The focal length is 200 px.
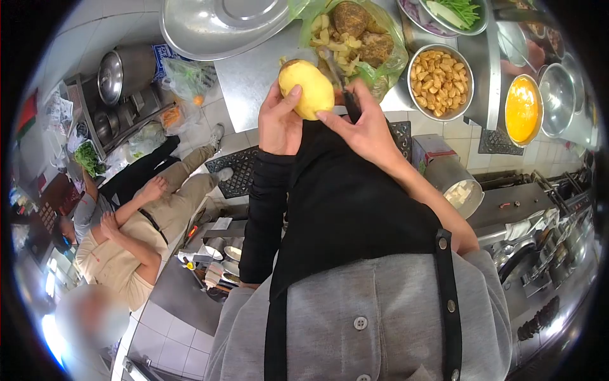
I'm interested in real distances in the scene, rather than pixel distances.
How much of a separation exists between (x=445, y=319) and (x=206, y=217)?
1951 mm

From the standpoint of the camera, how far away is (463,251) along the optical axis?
284 mm

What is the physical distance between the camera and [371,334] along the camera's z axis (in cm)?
12.9

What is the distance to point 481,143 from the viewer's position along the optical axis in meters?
1.132

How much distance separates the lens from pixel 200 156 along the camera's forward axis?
1310 mm

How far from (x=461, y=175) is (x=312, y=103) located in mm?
936

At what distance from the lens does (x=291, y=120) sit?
1.040ft

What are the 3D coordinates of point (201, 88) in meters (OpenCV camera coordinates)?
(-0.722, -0.713, 1.014)

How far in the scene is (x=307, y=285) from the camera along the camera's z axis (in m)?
0.197

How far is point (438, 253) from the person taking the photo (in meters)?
0.186

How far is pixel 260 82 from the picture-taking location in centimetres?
40.4

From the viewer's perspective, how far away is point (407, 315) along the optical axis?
0.142m

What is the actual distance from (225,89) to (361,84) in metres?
0.355

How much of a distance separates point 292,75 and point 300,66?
2.2cm

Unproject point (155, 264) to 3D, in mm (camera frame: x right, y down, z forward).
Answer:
(-720, 324, 658)

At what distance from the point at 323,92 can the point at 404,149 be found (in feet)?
4.223

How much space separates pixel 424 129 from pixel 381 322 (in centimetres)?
145.8

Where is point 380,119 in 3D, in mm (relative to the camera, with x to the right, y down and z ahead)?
(104, -111, 257)
